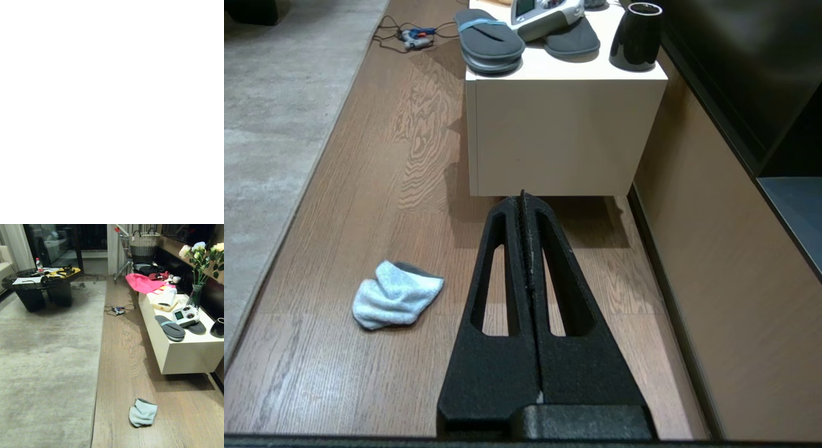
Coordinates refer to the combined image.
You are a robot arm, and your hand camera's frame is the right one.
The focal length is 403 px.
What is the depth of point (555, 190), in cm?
94.4
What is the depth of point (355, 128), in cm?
132.5
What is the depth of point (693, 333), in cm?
77.1
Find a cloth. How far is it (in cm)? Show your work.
Pixel: (396, 303)
Edge pixels: (374, 279), (418, 316)
Size in pixels = sqrt((418 - 374)^2 + (316 - 279)^2) = 57 px
Physical size: about 12.6 cm
Distance from the camera = focal length * physical size / size in pixels = 403 * 12.6 / 57 = 89.1 cm
